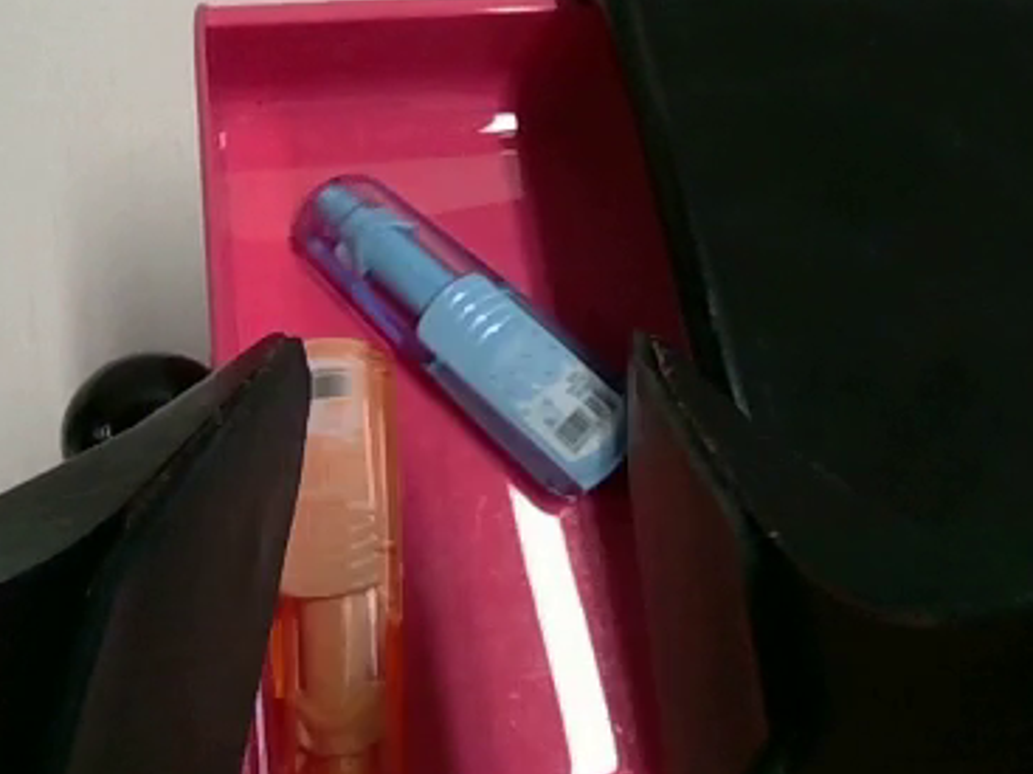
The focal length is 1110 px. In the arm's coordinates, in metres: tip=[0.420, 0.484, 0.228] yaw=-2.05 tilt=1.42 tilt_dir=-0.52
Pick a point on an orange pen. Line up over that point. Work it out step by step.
Orange pen: at (327, 592)
Going straight down, the gripper lands at: (378, 499)
Gap right in the image ≈ -0.008 m
Gap up in the image ≈ -0.018 m
Image right, in the arm's axes = (cos(yaw), sin(yaw)) = (cos(-2.05), sin(-2.05)) = (-0.461, -0.887)
Image up, in the arm's axes = (-sin(yaw), cos(yaw)) = (0.887, -0.461)
Move = gap right × image right + gap up × image up = -0.008 × (-0.461, -0.887) + (-0.018) × (0.887, -0.461) = (-0.012, 0.015) m
New position = tip + move = (0.420, 0.484) + (-0.012, 0.015) = (0.408, 0.499) m
Distance to move = √((-0.012)² + 0.015²) = 0.019 m
Lined up already (within 0.02 m)? 0.019 < 0.02, so yes
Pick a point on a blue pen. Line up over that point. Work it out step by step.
Blue pen: at (454, 333)
Going straight down, the gripper lands at: (378, 499)
Gap right in the image ≈ 0.013 m
Gap up in the image ≈ 0.034 m
Image right, in the arm's axes = (cos(yaw), sin(yaw)) = (cos(-2.05), sin(-2.05)) = (-0.461, -0.887)
Image up, in the arm's axes = (-sin(yaw), cos(yaw)) = (0.887, -0.461)
Move = gap right × image right + gap up × image up = 0.013 × (-0.461, -0.887) + 0.034 × (0.887, -0.461) = (0.024, -0.027) m
New position = tip + move = (0.420, 0.484) + (0.024, -0.027) = (0.444, 0.457) m
Distance to move = √(0.024² + (-0.027)²) = 0.036 m
Lined up already (within 0.02 m)? 0.036 ≥ 0.02, so no
